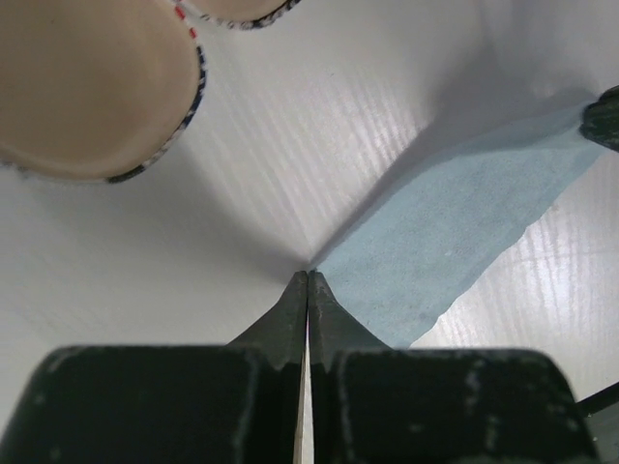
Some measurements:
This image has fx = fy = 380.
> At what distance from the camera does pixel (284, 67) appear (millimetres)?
~117 millimetres
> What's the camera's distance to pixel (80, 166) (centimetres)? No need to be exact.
~8 centimetres
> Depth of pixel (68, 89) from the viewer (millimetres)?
~97 millimetres
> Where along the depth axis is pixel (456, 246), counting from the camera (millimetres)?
~162 millimetres
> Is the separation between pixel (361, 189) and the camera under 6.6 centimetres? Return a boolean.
false
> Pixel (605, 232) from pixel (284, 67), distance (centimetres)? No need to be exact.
~17 centimetres
